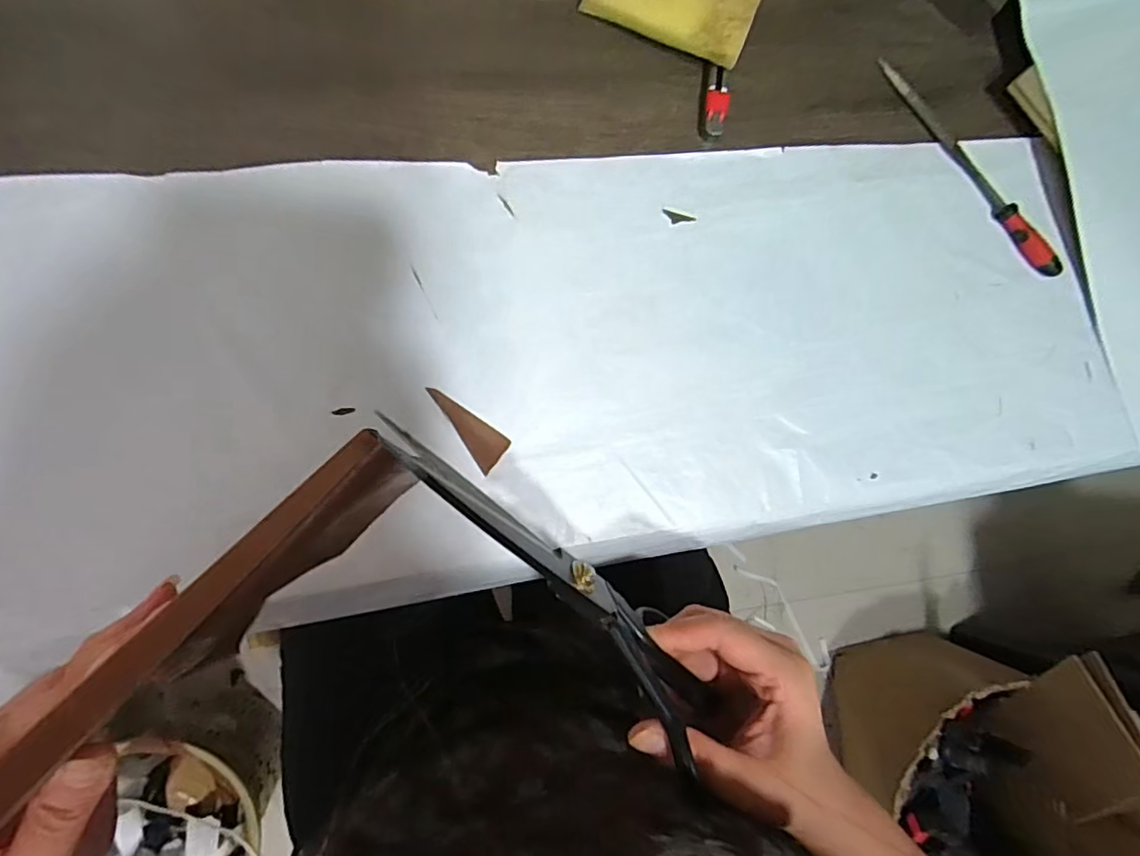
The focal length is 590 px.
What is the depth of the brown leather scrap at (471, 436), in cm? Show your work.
Opposite edges: (428, 387), (488, 475)
Physical size ≈ 6.4 cm
Size in pixels = √((488 − 428)² + (475 − 387)²) = 107 px
Depth = focal length × physical size / size in pixels = 590 × 6.4 / 107 = 35.3 cm
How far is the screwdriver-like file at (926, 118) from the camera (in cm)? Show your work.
Opposite edges: (882, 59), (1056, 276)
Physical size ≈ 19.8 cm
Size in pixels = √((1056 − 882)² + (276 − 59)²) = 278 px
Depth = focal length × physical size / size in pixels = 590 × 19.8 / 278 = 42.0 cm
